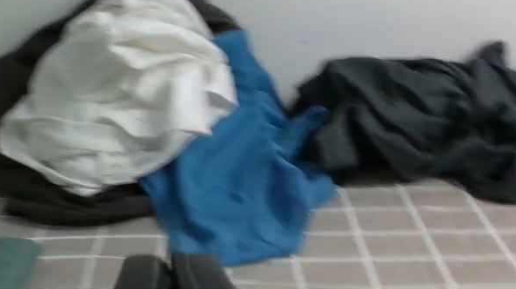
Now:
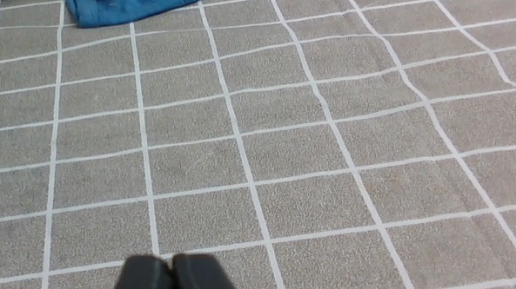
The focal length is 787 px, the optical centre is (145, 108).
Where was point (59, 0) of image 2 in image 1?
[160, 235]
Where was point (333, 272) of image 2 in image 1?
out of view
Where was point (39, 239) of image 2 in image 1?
out of view
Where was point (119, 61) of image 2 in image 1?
out of view
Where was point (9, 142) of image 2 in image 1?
out of view
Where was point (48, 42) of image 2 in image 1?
hidden
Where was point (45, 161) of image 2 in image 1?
out of view
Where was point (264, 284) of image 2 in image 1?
out of view
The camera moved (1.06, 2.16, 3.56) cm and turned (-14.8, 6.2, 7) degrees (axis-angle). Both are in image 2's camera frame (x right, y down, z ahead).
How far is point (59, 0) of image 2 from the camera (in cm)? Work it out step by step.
Match in image 1: (160, 235)
Lens distortion: small
Without the rotation = (160, 235) rotated by (14.8, -6.2, -7) degrees = (77, 33)
Disparity in y = 33 − 0 = 33 px
Pixels from centre = 33 − 108 = -75 px
Depth = (focal length × move down − pixels from centre × move ahead) ÷ disparity = (787 × 2.16 − (-75) × 3.56) ÷ 33 = (1699.92 − (-267)) ÷ 33 = 1966.92 ÷ 33 = 59.6 cm
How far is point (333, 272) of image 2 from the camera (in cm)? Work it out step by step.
Match in image 1: out of view, so can't triangulate
Estimated depth ≈ 32.4 cm
